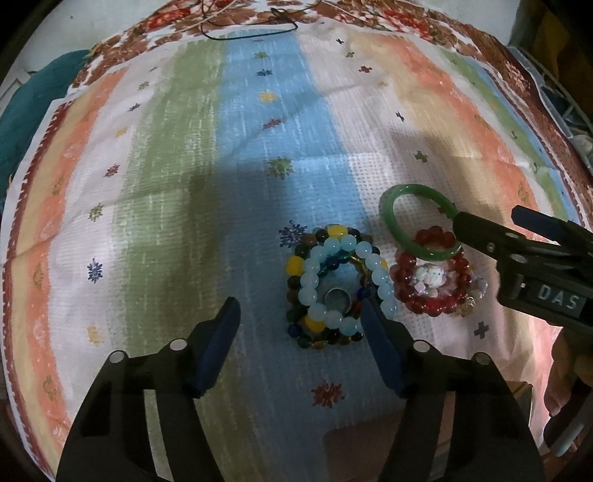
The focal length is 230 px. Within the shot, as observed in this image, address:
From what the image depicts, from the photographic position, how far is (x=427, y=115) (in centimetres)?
22.1

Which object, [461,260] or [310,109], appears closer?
[461,260]

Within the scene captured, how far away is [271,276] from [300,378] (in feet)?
0.24

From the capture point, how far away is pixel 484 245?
93mm

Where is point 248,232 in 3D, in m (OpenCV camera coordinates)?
(-0.039, -0.009, 0.166)

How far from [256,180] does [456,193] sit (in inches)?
7.53

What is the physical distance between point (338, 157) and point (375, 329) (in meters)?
0.15

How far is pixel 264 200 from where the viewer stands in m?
0.17

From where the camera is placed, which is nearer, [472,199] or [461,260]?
[461,260]

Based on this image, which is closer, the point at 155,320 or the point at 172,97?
the point at 155,320

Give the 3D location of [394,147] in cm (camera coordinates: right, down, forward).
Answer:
(9.2, -9.5, 19.5)

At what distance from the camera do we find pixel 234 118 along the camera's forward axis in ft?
0.67

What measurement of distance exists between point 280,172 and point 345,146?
0.07 metres

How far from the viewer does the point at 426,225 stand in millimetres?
172

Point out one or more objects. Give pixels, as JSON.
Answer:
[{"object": "floral bedspread", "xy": [426, 26]}]

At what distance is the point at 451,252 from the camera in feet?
0.49

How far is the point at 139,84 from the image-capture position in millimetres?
232

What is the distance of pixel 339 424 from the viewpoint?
123 millimetres
